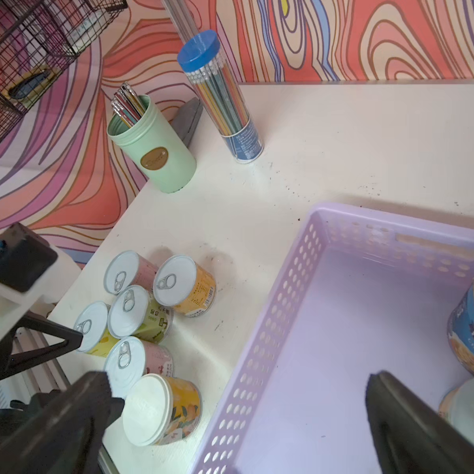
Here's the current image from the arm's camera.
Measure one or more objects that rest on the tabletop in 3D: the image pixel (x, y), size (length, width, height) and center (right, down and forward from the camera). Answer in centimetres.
1. small tin can: [180, 283], [7.4, 7.1, 6.0], [-7.4, 7.6, 41.4] cm

